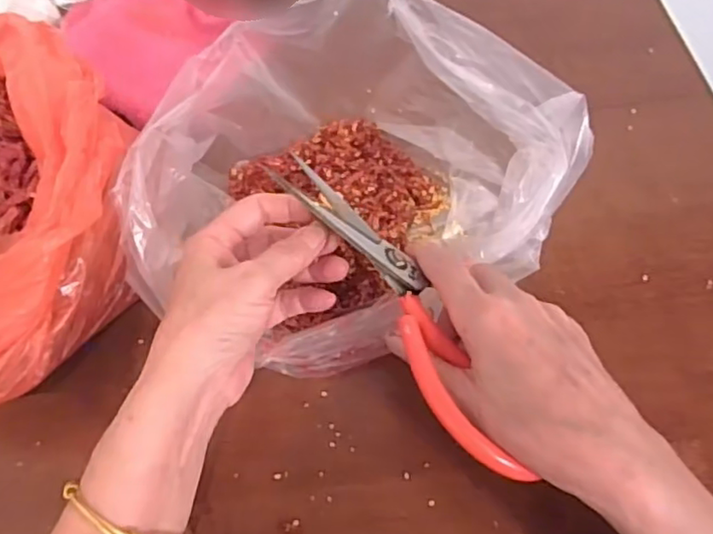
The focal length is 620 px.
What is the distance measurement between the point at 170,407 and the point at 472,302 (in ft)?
0.493

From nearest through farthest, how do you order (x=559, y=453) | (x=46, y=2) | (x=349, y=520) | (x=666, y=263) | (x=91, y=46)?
(x=559, y=453), (x=349, y=520), (x=666, y=263), (x=91, y=46), (x=46, y=2)

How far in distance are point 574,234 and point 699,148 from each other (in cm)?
12.0

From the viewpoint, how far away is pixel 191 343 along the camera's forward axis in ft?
0.938

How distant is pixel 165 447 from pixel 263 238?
131mm

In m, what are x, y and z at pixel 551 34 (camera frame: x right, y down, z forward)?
(0.167, -0.200, 0.538)

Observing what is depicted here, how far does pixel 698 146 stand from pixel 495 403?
30.2 cm

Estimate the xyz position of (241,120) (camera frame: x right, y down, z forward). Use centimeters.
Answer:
(-7.4, -9.5, 39.8)

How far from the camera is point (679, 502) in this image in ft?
0.870

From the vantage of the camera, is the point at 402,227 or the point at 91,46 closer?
the point at 402,227

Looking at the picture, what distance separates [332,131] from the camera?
0.454 meters

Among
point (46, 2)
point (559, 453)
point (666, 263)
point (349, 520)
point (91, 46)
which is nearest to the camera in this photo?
point (559, 453)

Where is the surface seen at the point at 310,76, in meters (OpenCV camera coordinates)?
(-0.031, -0.130, 0.419)

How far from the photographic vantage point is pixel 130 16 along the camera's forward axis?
500mm

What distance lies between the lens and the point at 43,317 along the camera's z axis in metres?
0.332

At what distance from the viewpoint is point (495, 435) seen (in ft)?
0.927

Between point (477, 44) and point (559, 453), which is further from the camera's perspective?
point (477, 44)

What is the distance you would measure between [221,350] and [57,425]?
16.0cm

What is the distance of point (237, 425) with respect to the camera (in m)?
0.377

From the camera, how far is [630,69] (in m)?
0.509

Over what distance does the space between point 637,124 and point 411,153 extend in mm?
175

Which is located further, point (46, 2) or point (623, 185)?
point (46, 2)

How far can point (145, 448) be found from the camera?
0.278m
